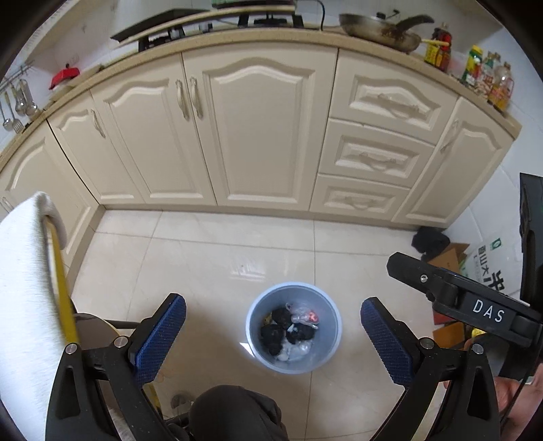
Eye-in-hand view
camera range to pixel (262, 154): 59.6 cm.
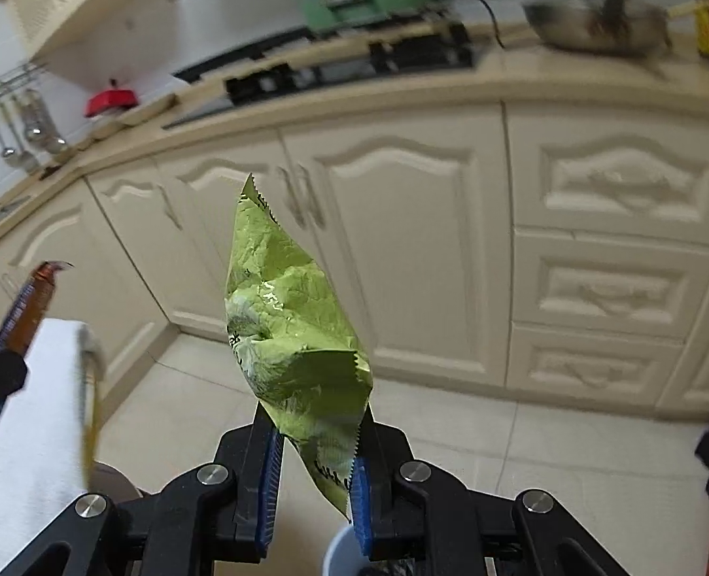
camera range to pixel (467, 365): 97.0 cm.
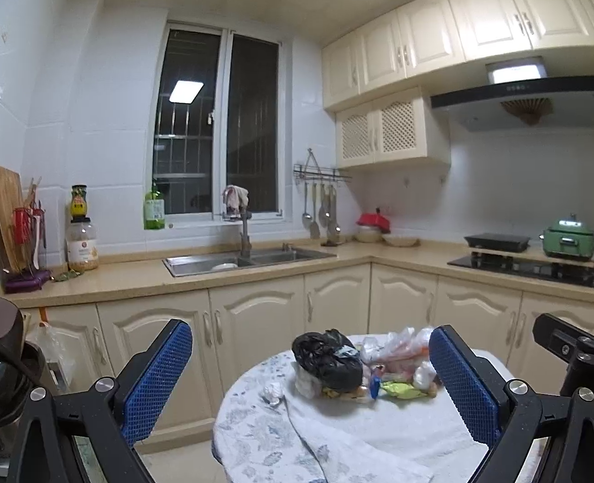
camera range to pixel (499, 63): 95.8 cm.
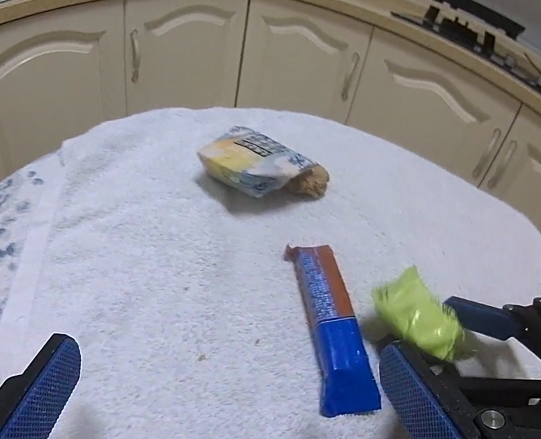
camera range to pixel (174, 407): 17.0 cm.
